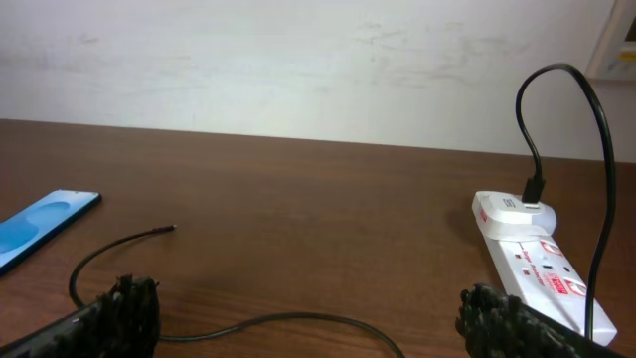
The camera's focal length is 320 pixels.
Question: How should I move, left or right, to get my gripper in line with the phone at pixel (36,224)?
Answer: left

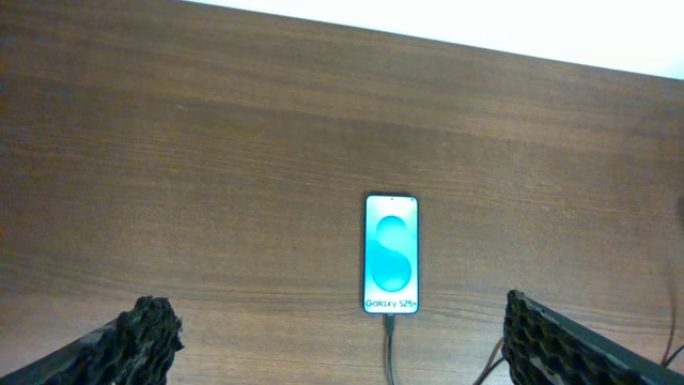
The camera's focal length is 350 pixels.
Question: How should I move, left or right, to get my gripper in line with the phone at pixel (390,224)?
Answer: right

